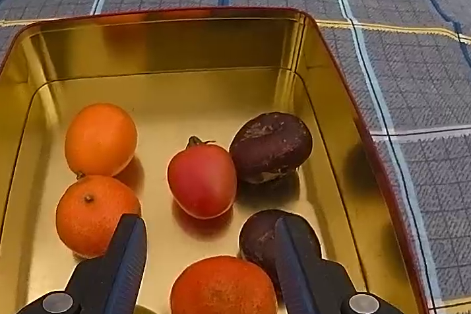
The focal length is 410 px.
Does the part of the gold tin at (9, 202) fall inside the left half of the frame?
yes
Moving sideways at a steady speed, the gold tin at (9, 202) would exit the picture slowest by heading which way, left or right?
right
